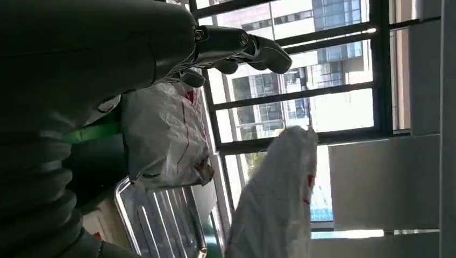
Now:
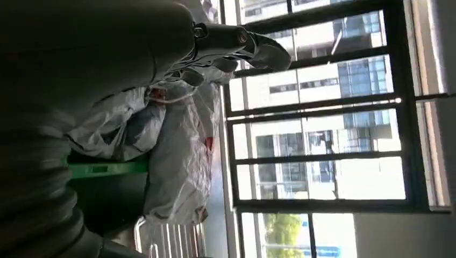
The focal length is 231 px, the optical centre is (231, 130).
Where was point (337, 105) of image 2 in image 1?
[311, 39]
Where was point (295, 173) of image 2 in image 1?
[272, 112]
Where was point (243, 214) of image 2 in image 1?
[226, 157]
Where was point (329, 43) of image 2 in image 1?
out of view
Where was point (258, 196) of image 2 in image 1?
[239, 138]
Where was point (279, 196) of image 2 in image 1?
[259, 136]
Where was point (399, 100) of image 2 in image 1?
[374, 30]
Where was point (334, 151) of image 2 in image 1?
[309, 87]
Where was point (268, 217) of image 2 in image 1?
[249, 156]
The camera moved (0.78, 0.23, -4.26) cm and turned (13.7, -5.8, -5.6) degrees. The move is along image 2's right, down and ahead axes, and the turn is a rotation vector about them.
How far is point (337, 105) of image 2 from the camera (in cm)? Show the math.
Match in image 1: (311, 39)
Lens distortion: small
Corrected for the turn = (311, 39) rotated by (-13.7, 5.8, 5.6) degrees = (338, 105)
Parallax in x = 338 - 337 = 1 px, too small to triangulate
Depth by eye ≈ 291.6 cm
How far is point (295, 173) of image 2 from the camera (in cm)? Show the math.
Match in image 1: (272, 112)
Lens distortion: small
Corrected for the turn = (272, 112) rotated by (-13.7, 5.8, 5.6) degrees = (296, 173)
Parallax in x = 296 - 295 = 1 px, too small to triangulate
Depth by eye ≈ 304.9 cm
